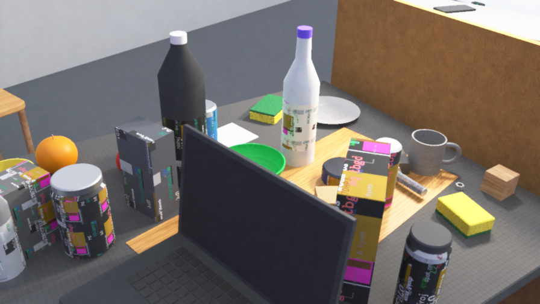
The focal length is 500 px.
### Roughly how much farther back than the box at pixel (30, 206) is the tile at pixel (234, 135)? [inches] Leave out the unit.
16.2

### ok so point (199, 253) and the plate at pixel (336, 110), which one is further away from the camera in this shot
plate at pixel (336, 110)

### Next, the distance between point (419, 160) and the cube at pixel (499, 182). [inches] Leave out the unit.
6.4

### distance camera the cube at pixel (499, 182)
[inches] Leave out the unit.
39.8

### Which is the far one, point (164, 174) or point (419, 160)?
point (419, 160)

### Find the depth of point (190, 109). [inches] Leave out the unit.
37.4

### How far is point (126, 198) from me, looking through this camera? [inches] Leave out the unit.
38.3

